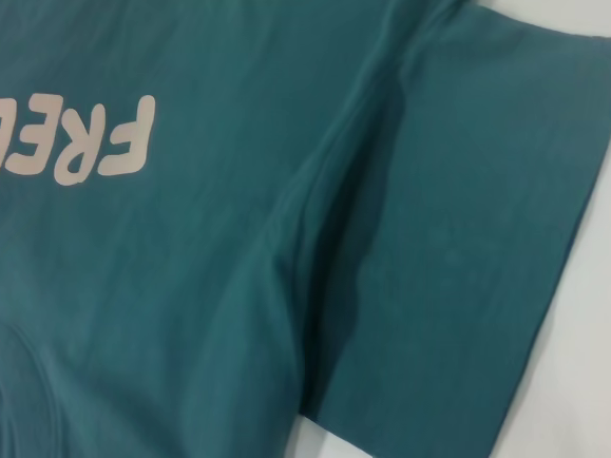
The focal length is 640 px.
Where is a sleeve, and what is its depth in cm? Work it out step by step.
Position in the image: (498, 116)
Endpoints: (351, 207), (560, 276)
Span in the image = √((560 - 351)² + (276 - 207)²) = 220 px
True span ≈ 9.2 cm
Depth = focal length · true span / span in the image = 640 · 9.2 / 220 = 26.8 cm
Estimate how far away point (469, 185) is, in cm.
26.6
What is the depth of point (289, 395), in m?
0.256
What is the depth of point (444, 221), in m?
0.266
